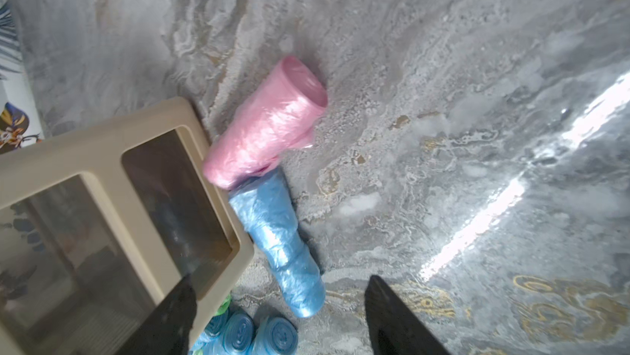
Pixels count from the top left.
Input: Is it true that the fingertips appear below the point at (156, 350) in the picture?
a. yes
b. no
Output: b
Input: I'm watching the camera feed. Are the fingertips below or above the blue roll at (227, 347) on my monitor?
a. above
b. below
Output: a
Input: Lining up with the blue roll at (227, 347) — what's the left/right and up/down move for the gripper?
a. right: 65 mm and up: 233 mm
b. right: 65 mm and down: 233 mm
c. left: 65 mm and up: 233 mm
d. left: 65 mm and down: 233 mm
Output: d
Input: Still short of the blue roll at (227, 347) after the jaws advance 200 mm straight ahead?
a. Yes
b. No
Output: b
